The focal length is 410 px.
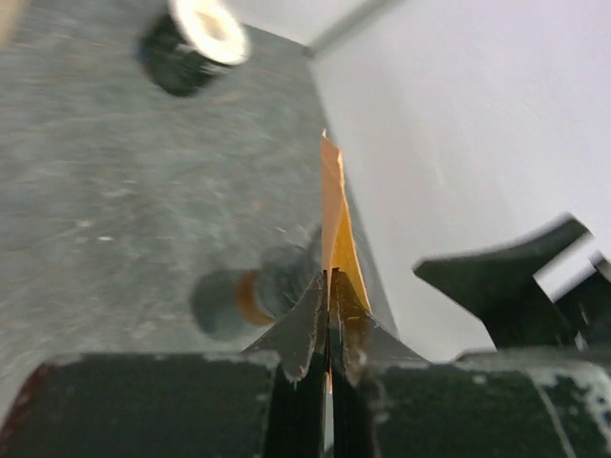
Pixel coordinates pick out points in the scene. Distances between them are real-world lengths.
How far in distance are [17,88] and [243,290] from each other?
1.004ft

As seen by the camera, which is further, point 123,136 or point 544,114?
point 544,114

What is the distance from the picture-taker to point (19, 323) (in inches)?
14.81

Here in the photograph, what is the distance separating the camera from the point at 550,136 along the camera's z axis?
2.114 ft

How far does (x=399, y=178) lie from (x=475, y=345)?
0.358m

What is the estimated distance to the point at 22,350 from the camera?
0.372 metres

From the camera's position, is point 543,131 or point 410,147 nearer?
point 543,131

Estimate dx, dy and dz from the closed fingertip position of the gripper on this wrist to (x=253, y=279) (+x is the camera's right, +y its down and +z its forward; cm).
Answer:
(-6.3, 3.4, 29.2)

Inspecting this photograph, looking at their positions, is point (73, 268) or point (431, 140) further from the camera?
point (431, 140)

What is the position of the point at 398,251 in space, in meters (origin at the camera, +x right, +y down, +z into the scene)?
(0.194, 0.047, 0.846)

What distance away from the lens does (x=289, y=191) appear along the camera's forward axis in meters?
0.694

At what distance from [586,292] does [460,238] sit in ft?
1.679

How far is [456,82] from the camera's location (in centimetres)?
72.9

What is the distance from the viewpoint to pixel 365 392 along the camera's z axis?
1.55 inches

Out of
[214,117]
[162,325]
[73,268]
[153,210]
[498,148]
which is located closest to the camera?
[73,268]

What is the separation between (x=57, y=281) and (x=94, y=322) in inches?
2.04

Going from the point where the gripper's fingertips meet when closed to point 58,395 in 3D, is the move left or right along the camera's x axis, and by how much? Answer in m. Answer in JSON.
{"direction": "left", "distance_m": 0.028}

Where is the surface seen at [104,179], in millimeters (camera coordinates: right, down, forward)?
(-221, -54, 470)

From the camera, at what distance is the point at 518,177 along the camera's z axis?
684 millimetres

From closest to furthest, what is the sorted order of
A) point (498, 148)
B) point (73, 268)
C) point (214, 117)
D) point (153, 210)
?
point (73, 268) < point (153, 210) < point (214, 117) < point (498, 148)

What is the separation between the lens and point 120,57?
53.2cm

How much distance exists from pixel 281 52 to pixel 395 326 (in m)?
0.586

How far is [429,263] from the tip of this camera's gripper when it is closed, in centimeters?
15.1

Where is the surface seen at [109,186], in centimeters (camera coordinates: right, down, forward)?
(-21.6, -4.7, 47.2)

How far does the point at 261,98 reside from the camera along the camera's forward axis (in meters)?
0.712

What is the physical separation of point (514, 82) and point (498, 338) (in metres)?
0.548

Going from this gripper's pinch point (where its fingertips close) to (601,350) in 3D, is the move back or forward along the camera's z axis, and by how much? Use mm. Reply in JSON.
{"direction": "forward", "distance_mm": 46}
